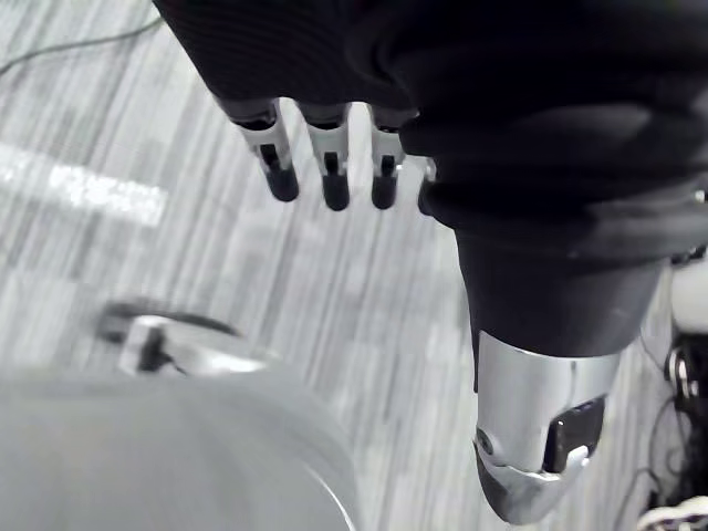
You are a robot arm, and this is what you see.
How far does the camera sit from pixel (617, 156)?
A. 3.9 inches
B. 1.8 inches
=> B
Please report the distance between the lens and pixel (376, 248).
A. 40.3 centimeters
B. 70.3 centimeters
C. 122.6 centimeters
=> B
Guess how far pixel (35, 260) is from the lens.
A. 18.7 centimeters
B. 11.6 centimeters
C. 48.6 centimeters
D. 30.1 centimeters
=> C
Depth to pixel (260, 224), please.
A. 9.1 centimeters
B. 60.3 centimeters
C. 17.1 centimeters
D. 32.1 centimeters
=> B
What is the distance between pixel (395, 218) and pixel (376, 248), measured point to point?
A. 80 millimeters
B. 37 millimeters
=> A
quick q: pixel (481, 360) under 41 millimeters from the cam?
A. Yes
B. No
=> B
